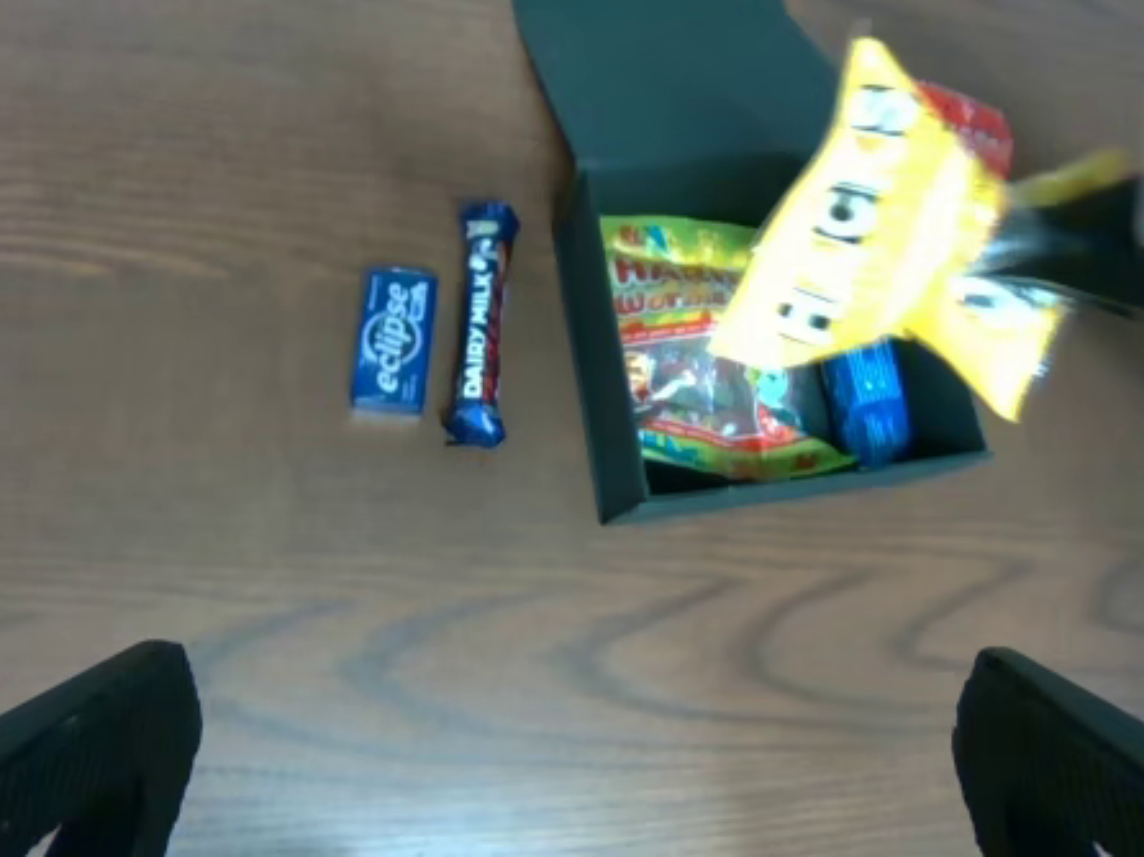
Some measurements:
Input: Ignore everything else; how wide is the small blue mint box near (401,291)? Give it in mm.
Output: around 37 millimetres
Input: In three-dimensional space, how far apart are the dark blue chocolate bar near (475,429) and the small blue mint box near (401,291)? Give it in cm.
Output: around 8.9 centimetres
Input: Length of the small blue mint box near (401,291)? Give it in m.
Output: around 0.081 metres
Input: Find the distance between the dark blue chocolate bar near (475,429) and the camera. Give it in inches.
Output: around 17.6 inches
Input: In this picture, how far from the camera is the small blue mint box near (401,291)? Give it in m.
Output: around 0.463 metres
